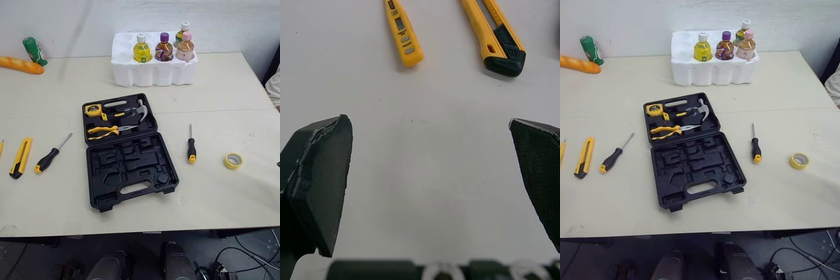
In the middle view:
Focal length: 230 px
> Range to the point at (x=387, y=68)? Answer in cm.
Approximately 18.9 centimeters
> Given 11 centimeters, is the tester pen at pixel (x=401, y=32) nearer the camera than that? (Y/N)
N
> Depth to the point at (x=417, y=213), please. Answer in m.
Approximately 0.131 meters
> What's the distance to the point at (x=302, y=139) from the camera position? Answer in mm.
Approximately 66 millimeters
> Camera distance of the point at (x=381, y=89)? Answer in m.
Approximately 0.179 meters
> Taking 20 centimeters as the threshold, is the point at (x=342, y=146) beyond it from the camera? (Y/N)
N
